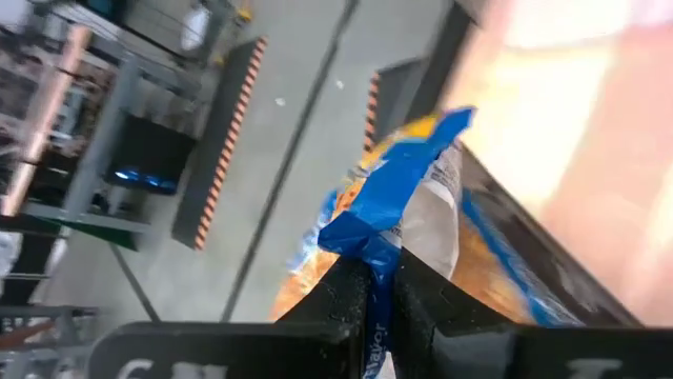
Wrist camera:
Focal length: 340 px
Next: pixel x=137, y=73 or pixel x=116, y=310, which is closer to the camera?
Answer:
pixel x=137, y=73
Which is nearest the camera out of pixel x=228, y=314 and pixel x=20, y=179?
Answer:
pixel x=228, y=314
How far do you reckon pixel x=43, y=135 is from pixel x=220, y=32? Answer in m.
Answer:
1.43
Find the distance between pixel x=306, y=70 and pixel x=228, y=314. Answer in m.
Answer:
1.37
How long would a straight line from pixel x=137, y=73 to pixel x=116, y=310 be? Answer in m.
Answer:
1.91
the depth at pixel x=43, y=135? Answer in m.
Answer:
2.20
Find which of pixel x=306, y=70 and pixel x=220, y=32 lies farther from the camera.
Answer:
pixel x=220, y=32
